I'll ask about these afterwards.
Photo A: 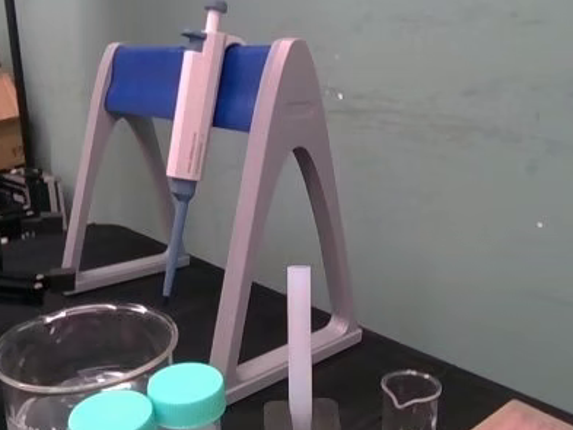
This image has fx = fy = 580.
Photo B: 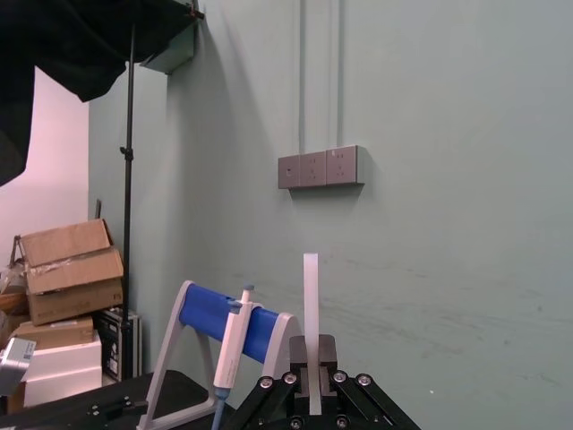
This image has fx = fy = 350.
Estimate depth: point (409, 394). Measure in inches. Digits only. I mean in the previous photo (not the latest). 15.6
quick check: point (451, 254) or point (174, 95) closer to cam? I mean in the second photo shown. point (451, 254)
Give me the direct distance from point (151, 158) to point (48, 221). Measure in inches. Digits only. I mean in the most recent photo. 44.7
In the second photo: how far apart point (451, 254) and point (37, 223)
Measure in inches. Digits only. 96.9
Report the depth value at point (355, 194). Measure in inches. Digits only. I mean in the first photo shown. 35.1
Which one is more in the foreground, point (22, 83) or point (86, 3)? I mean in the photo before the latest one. point (22, 83)
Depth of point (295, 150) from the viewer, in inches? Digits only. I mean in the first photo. 17.7
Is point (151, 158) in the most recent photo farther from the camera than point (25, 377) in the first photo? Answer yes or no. yes
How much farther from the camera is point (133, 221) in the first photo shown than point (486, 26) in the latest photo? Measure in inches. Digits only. 33.1
